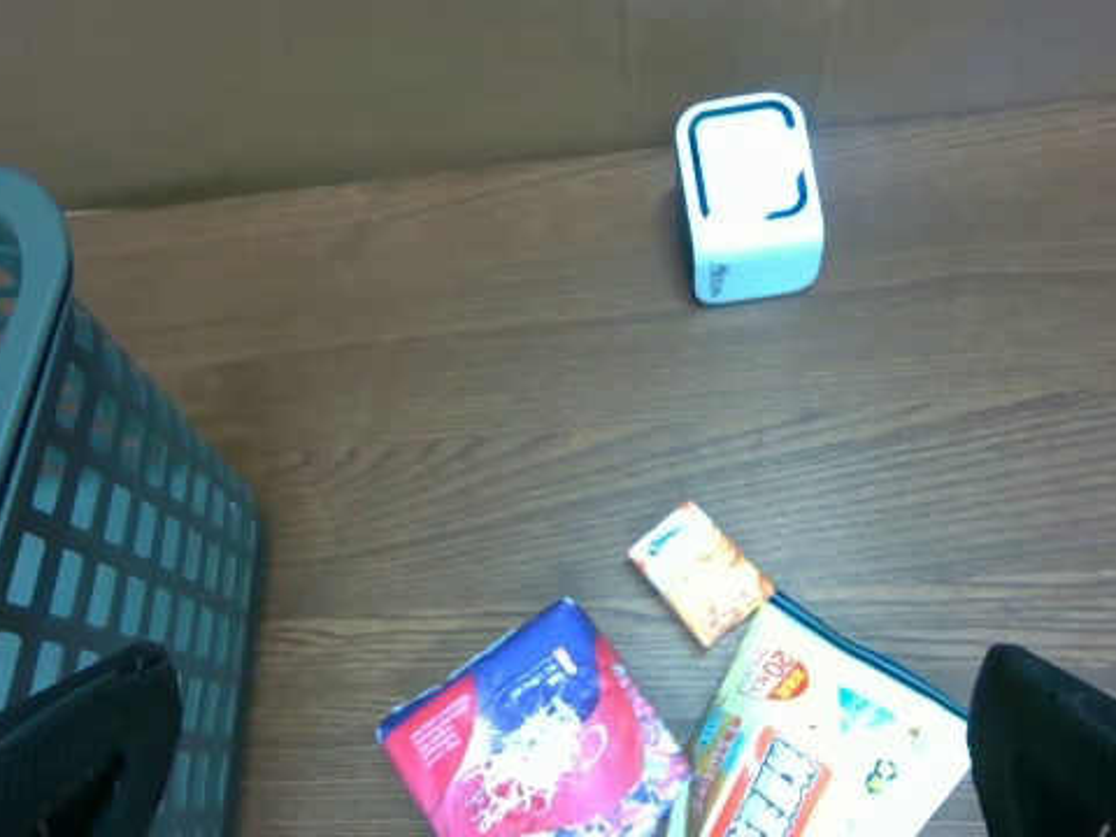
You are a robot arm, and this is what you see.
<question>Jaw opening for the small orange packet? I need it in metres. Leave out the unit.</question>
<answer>0.052</answer>
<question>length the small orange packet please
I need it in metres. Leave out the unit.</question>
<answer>0.074</answer>
